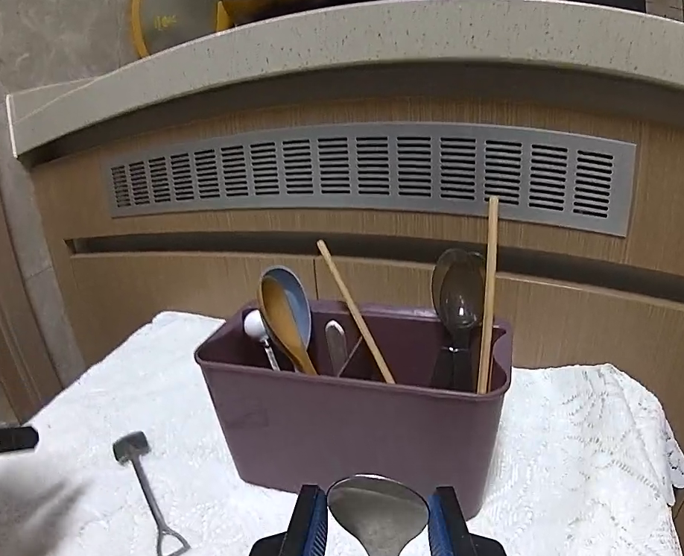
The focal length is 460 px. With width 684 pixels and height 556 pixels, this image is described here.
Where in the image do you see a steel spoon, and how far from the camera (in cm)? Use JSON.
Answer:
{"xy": [381, 531], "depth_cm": 11.5}

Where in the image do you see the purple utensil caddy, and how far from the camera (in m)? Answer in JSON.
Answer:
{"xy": [351, 427], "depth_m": 0.246}

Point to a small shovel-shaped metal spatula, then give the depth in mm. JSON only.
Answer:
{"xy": [150, 494], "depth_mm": 294}

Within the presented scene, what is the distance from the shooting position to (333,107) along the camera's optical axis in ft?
1.294

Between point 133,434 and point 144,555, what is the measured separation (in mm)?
133

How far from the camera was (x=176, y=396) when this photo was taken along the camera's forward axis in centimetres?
41.1

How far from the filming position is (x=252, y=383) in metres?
0.257

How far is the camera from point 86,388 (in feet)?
1.435

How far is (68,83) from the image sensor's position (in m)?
0.631

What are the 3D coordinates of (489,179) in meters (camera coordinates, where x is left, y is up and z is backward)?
(-0.118, 0.085, -0.362)

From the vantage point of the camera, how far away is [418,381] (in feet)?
0.986

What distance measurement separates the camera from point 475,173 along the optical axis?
14.33 inches

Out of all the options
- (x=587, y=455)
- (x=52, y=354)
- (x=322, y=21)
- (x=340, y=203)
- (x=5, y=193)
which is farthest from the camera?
(x=52, y=354)

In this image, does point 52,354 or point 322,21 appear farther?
point 52,354

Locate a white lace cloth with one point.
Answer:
(567, 472)

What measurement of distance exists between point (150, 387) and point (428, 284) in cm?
29.3

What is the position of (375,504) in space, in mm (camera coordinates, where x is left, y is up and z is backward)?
(-9, -64, -119)

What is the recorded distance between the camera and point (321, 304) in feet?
1.055

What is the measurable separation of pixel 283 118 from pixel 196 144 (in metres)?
0.111

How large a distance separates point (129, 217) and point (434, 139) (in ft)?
1.286

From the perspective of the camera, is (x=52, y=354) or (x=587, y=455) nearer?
(x=587, y=455)
